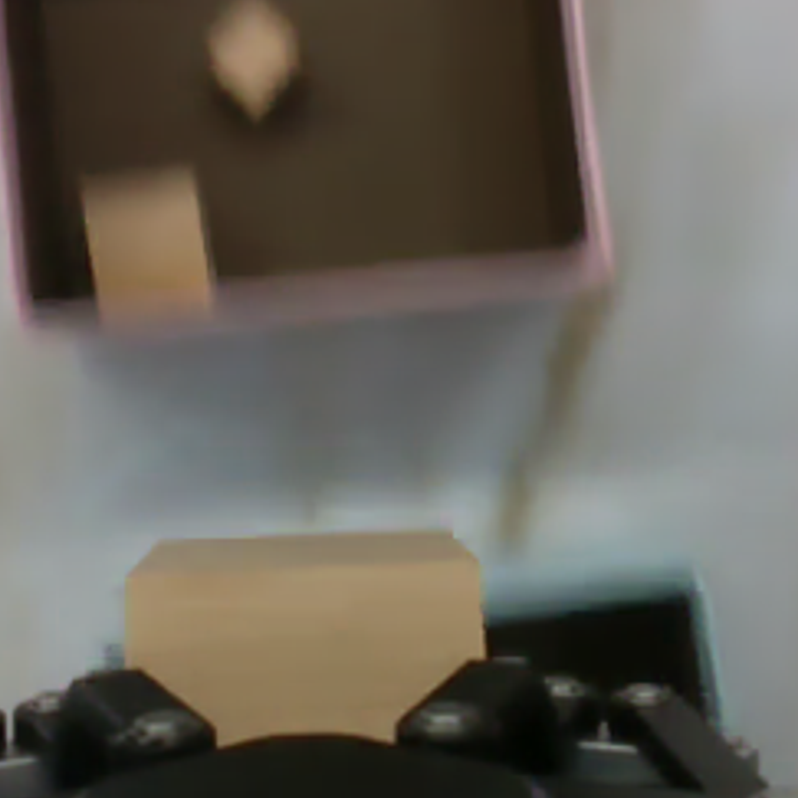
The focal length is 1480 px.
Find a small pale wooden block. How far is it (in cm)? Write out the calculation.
Pixel: (149, 261)
Edges: (91, 249), (205, 236)
Apparent span = sqrt((205 - 91)^2 + (249 - 236)^2) = 115 px
Physical span: about 3.0 cm
Distance from the camera = focal length * physical span / apparent span = 1480 * 3.0 / 115 = 38.6 cm
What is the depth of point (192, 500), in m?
0.42
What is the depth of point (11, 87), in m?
0.37
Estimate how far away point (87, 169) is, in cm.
42.1
